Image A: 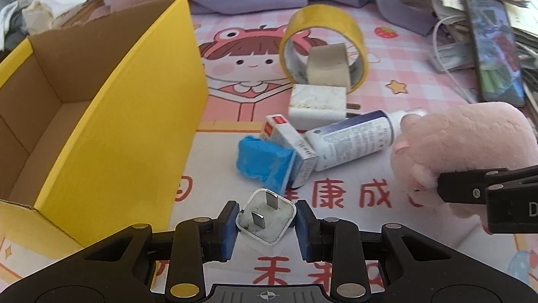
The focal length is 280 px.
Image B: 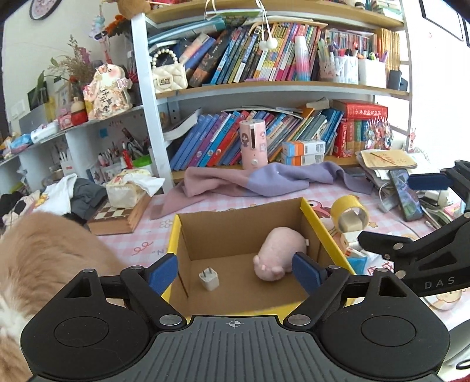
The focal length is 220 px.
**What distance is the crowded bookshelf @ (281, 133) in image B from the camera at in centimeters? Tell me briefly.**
About 73.3 cm from the camera.

